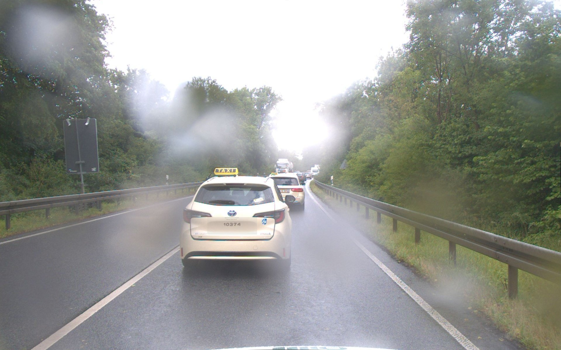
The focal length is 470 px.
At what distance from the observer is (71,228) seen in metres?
12.6

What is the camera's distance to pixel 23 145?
1876 cm

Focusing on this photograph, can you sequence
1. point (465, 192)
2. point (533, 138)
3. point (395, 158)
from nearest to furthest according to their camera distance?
point (533, 138) < point (465, 192) < point (395, 158)

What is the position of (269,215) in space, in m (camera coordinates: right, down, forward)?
(-0.22, 0.59, 6.80)

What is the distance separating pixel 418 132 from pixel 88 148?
14751mm

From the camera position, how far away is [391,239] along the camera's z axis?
33.0 feet

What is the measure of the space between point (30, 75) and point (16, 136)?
3.14 m

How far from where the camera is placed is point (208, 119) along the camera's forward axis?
57.5m

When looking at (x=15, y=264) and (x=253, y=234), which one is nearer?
(x=253, y=234)

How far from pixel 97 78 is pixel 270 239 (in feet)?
61.1

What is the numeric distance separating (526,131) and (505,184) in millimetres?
1560

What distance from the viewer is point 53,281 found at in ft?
22.1

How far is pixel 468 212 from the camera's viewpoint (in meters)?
16.8

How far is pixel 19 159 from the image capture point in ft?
60.3

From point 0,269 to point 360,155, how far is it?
101ft

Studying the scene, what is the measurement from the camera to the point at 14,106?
1665 cm

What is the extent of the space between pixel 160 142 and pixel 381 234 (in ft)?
100

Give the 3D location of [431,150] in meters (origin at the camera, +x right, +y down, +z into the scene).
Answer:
(5.89, -0.83, 18.98)

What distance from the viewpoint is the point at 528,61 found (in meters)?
12.5

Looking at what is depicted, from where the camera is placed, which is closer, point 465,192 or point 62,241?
point 62,241

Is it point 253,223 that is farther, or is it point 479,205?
point 479,205

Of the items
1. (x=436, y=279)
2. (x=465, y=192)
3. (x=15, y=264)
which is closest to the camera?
(x=436, y=279)

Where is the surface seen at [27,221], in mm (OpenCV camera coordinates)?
(-7450, 1373, 13662)
